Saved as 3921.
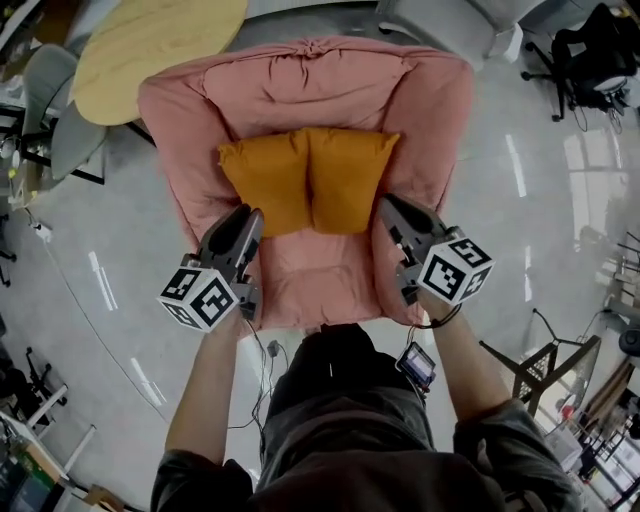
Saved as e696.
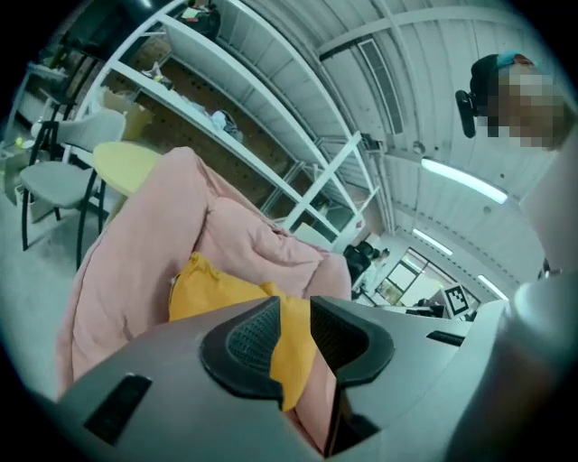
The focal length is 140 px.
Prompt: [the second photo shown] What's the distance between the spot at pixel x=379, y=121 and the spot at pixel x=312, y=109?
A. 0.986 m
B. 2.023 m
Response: A

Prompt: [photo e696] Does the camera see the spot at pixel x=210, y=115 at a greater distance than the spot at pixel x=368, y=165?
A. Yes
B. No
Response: B

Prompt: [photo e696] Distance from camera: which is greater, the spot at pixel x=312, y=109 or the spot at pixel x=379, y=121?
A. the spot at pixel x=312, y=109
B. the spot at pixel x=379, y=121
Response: B

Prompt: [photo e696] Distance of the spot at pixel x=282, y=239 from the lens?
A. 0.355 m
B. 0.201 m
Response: A

